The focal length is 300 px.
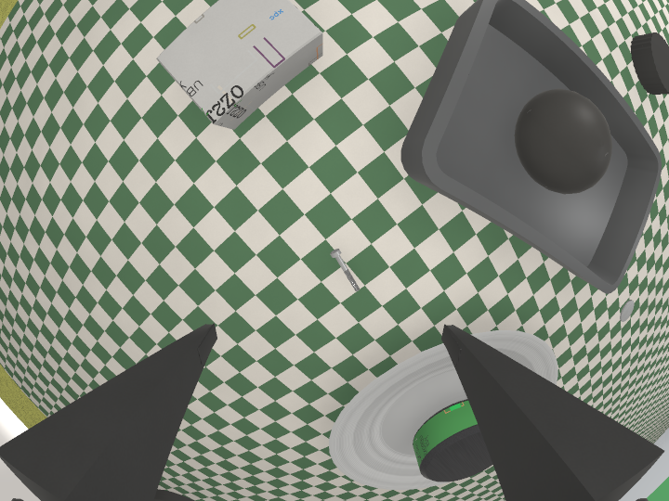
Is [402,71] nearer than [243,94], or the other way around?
[243,94]

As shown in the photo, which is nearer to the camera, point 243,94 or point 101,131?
point 243,94

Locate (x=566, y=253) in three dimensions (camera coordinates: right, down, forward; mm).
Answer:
(131, 2, 134)

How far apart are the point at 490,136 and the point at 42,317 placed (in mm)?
378

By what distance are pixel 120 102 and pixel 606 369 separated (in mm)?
504

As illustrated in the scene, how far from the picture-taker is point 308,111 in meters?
0.142

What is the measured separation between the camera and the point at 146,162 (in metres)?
0.144

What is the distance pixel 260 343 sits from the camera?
0.183 meters

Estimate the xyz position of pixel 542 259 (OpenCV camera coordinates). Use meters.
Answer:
(0.144, 0.006, 0.173)

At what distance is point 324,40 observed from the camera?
5.09 inches

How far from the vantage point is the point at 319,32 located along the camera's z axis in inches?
3.98

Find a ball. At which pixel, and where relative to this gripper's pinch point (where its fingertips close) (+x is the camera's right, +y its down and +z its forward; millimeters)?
(563, 141), offset (104, -87, -30)

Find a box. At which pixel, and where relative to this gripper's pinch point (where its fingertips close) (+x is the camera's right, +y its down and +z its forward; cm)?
(241, 56), offset (-3.7, -12.0, -2.7)

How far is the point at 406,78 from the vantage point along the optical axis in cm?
13.7

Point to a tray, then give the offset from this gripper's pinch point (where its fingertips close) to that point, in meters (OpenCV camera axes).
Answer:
[489, 151], offset (0.090, -0.094, 0.018)

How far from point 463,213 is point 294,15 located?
0.446 ft

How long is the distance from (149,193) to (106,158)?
0.135 feet

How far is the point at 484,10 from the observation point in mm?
95

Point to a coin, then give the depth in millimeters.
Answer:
[626, 311], 195 millimeters

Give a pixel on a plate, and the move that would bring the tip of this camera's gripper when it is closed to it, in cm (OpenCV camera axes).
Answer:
(409, 404), offset (5.9, 7.8, 7.1)

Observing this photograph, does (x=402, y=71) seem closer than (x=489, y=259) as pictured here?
Yes

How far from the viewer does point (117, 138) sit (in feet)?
0.453

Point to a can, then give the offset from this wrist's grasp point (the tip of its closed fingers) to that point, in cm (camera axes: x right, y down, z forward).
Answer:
[451,444], offset (8.5, 10.1, 4.1)
